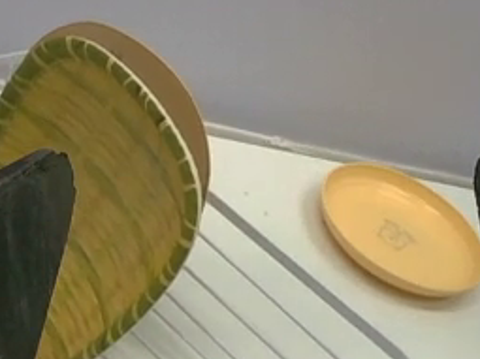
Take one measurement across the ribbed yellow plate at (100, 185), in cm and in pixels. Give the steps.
Real size ≈ 17.5 cm
Edge pixels: (37, 44), (129, 327)
Size in pixels = √((129 - 37)² + (327 - 44)²) = 298 px
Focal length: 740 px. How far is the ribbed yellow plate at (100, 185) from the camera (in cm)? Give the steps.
Distance from the camera = focal length · real size / size in pixels = 740 · 17.5 / 298 = 43.5 cm
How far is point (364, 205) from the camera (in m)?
0.837
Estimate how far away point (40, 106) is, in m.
0.459
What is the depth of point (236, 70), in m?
0.843
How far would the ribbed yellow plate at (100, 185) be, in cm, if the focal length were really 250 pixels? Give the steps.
Distance from the camera = focal length · real size / size in pixels = 250 · 17.5 / 298 = 14.7 cm
